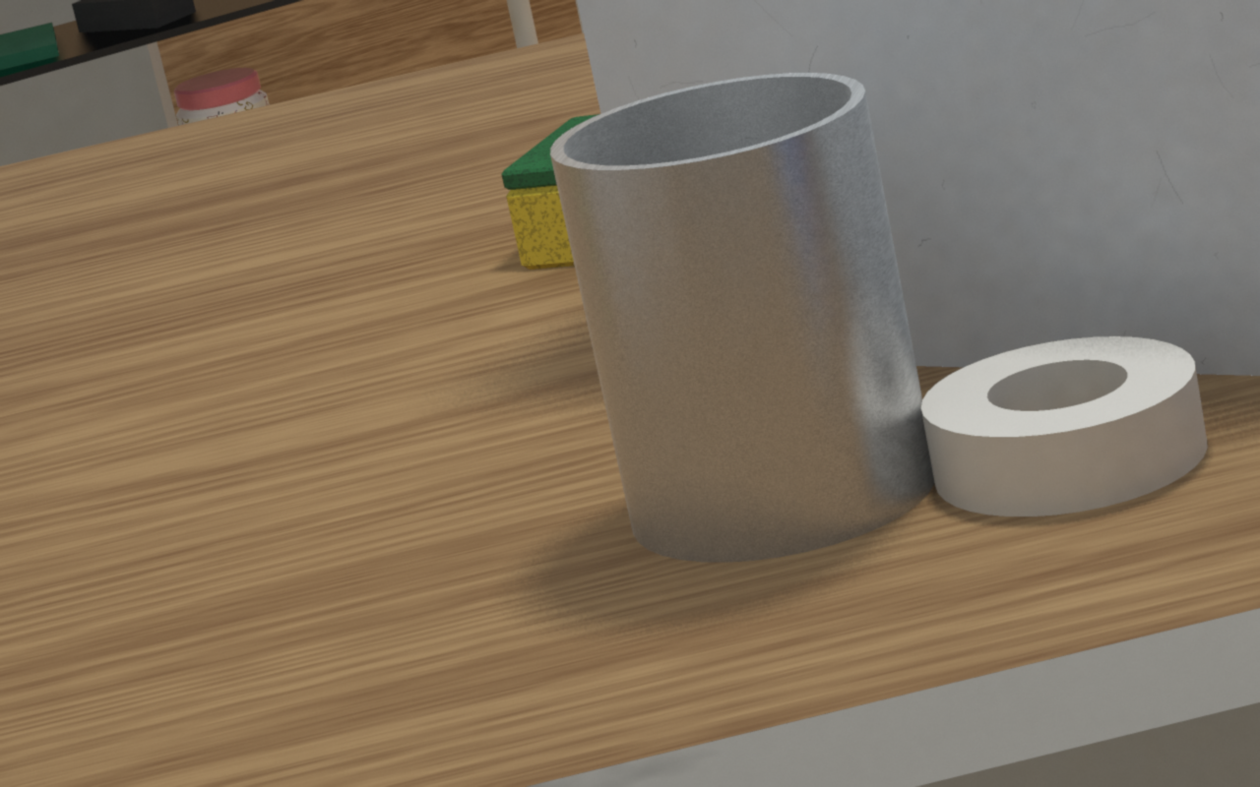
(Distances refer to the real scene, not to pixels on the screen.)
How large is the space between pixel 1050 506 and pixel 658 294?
0.321 ft

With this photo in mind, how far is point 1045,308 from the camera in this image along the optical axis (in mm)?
787

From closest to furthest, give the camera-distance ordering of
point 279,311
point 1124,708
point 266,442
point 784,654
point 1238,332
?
point 1124,708
point 784,654
point 1238,332
point 266,442
point 279,311

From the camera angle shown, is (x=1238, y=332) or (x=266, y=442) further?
(x=266, y=442)

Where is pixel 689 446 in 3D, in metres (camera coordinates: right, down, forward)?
(0.013, 0.012, 0.707)

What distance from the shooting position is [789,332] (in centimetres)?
69.6

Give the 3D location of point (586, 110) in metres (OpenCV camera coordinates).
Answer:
(-0.016, -0.103, 1.164)

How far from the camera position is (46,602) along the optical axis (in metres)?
0.781

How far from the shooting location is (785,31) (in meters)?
0.801

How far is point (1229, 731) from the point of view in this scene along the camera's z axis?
29.1cm

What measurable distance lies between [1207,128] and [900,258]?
0.316ft

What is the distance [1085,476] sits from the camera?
69.8 cm

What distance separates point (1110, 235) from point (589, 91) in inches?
17.72

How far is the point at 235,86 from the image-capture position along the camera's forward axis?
2.378 metres

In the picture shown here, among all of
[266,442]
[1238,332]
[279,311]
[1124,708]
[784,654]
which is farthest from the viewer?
[279,311]

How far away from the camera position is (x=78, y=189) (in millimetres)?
1212

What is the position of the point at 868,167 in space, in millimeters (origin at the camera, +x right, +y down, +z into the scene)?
(53, -50, 706)

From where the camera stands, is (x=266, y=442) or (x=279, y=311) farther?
(x=279, y=311)

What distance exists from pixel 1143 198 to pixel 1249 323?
39mm

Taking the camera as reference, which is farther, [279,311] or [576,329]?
[279,311]

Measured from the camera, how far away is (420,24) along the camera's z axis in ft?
10.802

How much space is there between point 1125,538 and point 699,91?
5.94 inches

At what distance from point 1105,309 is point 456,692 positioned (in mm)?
201
